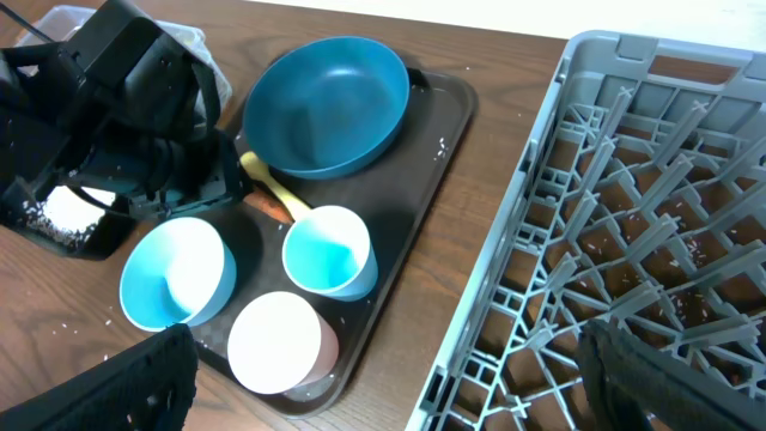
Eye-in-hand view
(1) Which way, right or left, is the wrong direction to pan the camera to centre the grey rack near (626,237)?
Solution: left
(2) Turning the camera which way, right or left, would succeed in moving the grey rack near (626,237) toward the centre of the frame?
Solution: right
